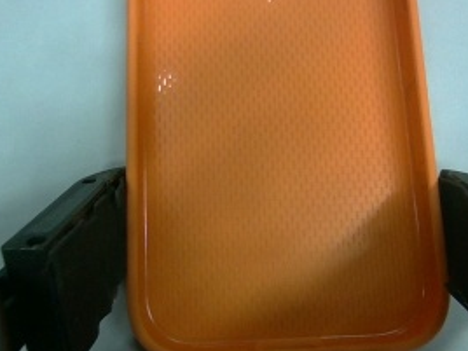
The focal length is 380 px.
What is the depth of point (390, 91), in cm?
9.3
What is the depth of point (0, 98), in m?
0.105
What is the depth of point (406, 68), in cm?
9.3
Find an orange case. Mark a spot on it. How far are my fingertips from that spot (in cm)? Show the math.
Where the fingertips would meet: at (278, 203), depth ≈ 11.4 cm
Orange case: at (285, 259), depth ≈ 8.8 cm
Ahead = object depth − fingertip depth = 8.8 − 11.4 = -2.6 cm
Right of the fingertips ≈ -0.1 cm
Down from the fingertips ≈ 1.1 cm
Total distance = √(ahead² + right² + down²) = √((-2.6)² + (-0.1)² + 1.1²) = 2.8 cm
